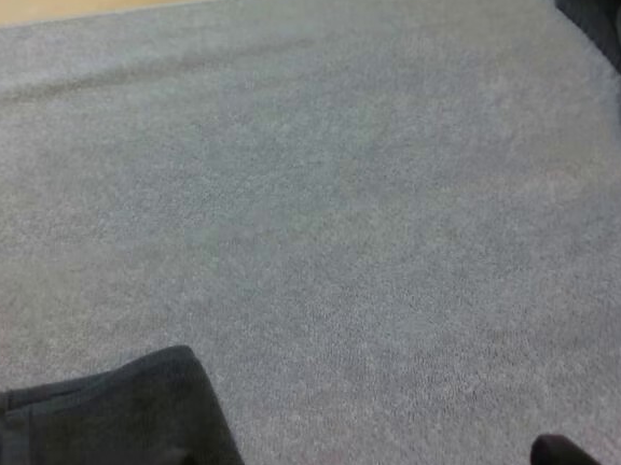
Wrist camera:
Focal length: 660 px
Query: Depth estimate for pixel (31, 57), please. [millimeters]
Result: Its depth is about 446 mm.
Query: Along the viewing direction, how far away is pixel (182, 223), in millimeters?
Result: Around 403 mm.
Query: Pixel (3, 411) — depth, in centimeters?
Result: It's 34.8 cm away.
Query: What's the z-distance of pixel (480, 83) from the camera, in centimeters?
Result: Pixel (480, 83) sits about 47.1 cm away.
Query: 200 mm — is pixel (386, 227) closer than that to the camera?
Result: No
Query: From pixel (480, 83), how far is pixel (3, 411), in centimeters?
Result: About 36.6 cm.
